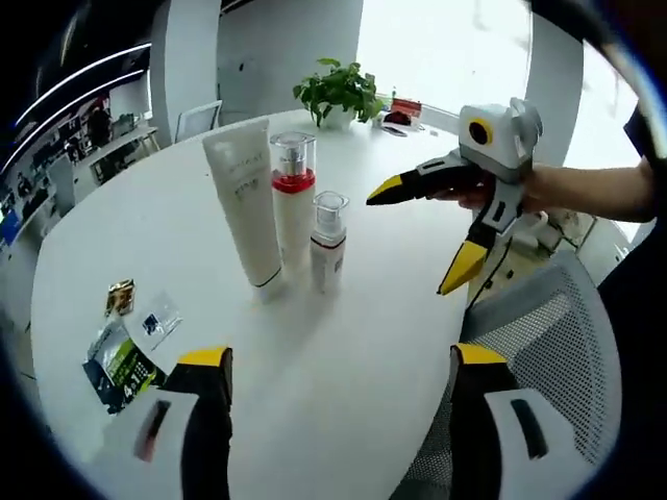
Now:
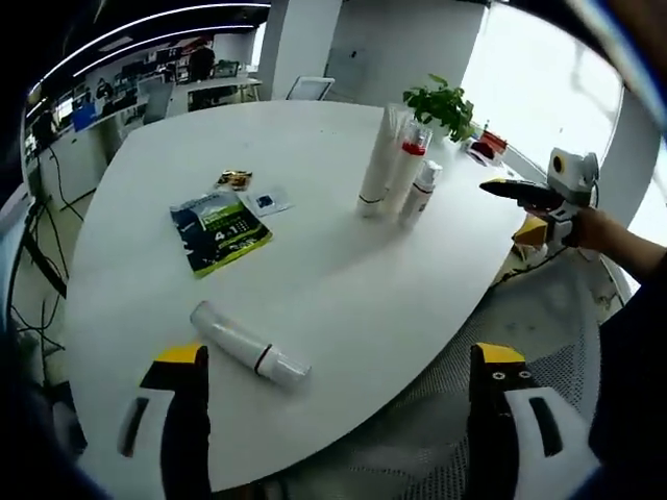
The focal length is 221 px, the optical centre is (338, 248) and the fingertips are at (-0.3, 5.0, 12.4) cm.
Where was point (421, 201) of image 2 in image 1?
[333, 258]
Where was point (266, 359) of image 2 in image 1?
out of view
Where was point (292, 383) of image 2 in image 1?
out of view
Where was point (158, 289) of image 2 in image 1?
out of view
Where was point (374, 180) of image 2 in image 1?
[253, 257]
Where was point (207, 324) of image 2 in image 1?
out of view
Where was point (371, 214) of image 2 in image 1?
[277, 289]
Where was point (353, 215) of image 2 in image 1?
[254, 303]
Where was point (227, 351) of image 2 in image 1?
out of view
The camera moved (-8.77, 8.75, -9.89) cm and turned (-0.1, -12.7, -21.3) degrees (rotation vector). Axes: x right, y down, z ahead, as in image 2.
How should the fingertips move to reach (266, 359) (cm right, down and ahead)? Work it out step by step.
Same point in image 1: out of view, so can't triangulate
Estimated depth: about 16.2 cm
Right of the camera: about -6.1 cm
Down from the camera: about 9.4 cm
From the fingertips = (right, down, depth) - fingertips = (-6.1, 9.4, 16.2) - (-0.3, 5.0, 12.4) = (-5.8, 4.4, 3.8) cm
Would the fingertips close on that exact spot? no
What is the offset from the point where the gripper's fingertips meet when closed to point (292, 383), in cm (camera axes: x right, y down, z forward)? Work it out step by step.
Same point in image 1: out of view, so can't triangulate
Estimated depth: about 16.2 cm
Right of the camera: about -4.0 cm
Down from the camera: about 11.7 cm
From the fingertips = (right, down, depth) - fingertips = (-4.0, 11.7, 16.2) - (-0.3, 5.0, 12.4) = (-3.7, 6.7, 3.8) cm
Would the fingertips close on that exact spot? no
